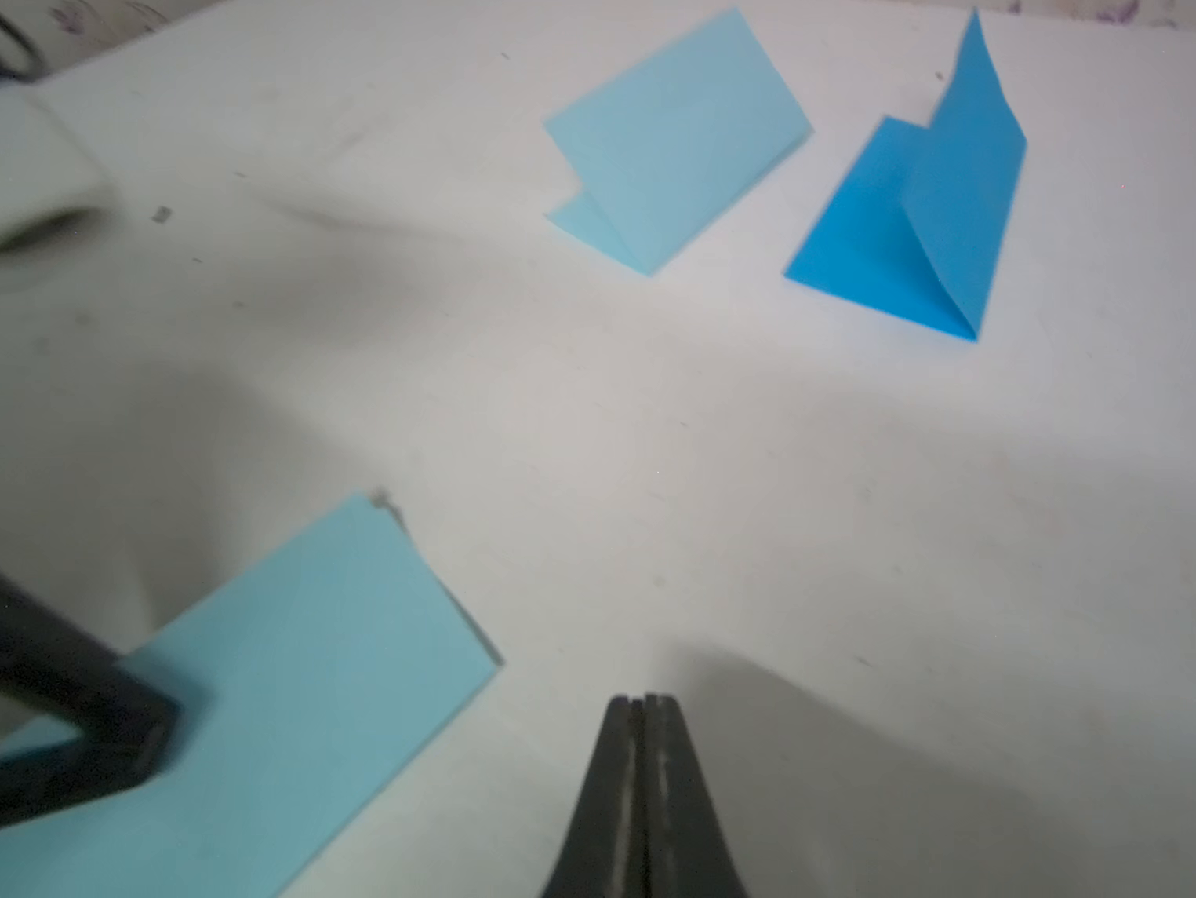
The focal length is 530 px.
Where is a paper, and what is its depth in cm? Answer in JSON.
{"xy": [677, 134], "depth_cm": 21.0}
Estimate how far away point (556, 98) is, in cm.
29.1
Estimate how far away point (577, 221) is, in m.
0.22
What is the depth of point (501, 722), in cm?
11.7
